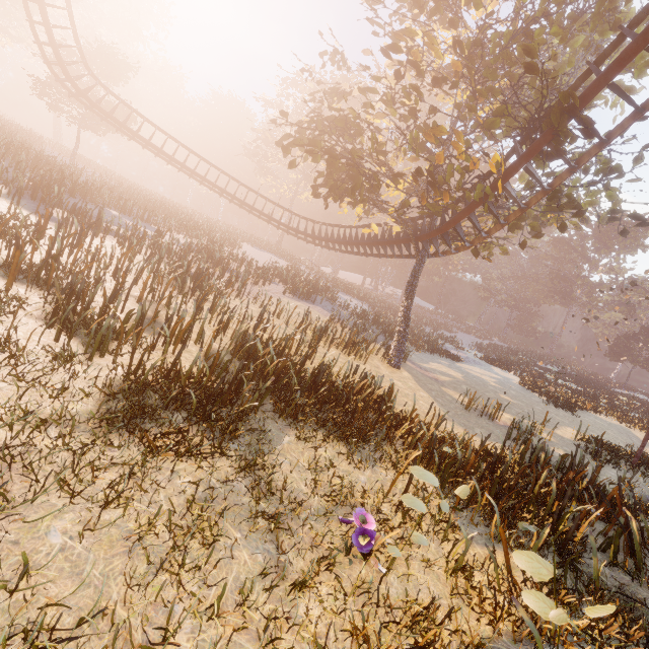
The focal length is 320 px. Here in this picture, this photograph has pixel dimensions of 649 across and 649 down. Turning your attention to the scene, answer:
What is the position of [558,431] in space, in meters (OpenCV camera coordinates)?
(11.96, 5.48, 16.61)

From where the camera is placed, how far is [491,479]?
30.4 feet

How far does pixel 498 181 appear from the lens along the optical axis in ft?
38.2

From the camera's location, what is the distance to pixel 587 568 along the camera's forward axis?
7.16 m

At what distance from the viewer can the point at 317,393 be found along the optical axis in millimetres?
8984

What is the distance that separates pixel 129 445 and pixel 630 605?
9.70m

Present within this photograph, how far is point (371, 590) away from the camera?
4.93 metres

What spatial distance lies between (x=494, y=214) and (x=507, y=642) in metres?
12.6

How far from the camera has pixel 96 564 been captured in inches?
139

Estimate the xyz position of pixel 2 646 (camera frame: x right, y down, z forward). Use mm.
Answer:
(-2533, 2533, 2553)

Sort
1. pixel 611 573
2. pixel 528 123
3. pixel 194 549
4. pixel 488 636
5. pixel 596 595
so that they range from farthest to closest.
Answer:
pixel 528 123
pixel 611 573
pixel 596 595
pixel 488 636
pixel 194 549

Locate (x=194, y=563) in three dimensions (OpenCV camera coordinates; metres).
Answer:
(-1.64, 3.01, 4.09)

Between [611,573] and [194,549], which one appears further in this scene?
[611,573]

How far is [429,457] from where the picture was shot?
8.71 metres

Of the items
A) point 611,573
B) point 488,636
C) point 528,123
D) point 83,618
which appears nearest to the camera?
point 83,618

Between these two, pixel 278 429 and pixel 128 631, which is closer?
pixel 128 631

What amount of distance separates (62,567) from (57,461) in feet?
4.67

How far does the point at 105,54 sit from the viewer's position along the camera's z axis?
28875 millimetres

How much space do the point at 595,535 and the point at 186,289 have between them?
15304 mm

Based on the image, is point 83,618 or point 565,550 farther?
point 565,550

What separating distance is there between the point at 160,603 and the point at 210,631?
619mm

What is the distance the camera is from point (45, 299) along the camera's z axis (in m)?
7.39

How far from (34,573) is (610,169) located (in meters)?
17.9
